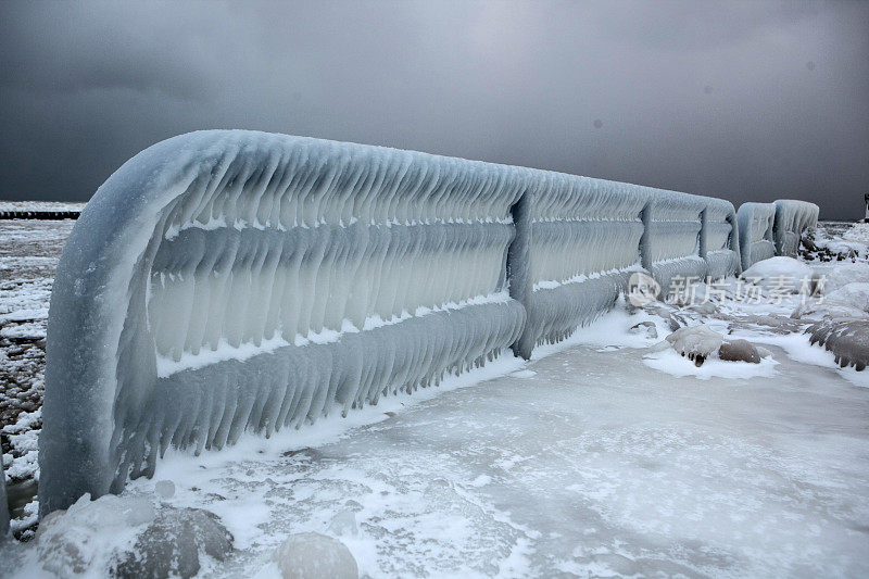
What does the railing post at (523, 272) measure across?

0.4 feet.

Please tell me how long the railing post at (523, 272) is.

3.2 feet.

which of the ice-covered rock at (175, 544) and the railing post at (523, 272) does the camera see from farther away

The railing post.

